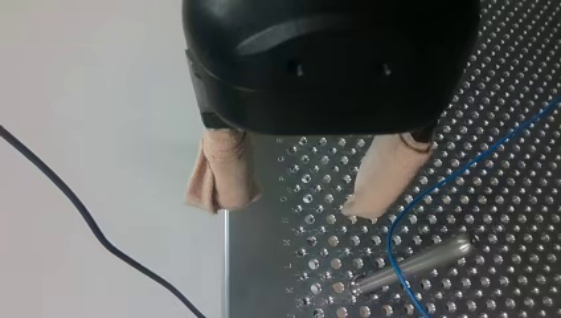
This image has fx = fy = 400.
Tell me the distance from the viewpoint to pixel (15,104).
Answer:
roughly 35.6 cm
How far are pixel (52,229) and the metal post @ (414,263) from each other?
Answer:
roughly 27.3 cm
Tell me how far into the scene the metal post @ (414,263) sits, measured from the camera.
Answer:
roughly 24.0 cm
Estimate depth: pixel (540,213).
Answer:
roughly 41.0 cm
Distance from camera: which is greater, pixel (514,43) or pixel (446,216)?
Answer:
pixel (514,43)
distance camera pixel (20,179)
Answer:
roughly 33.0 cm
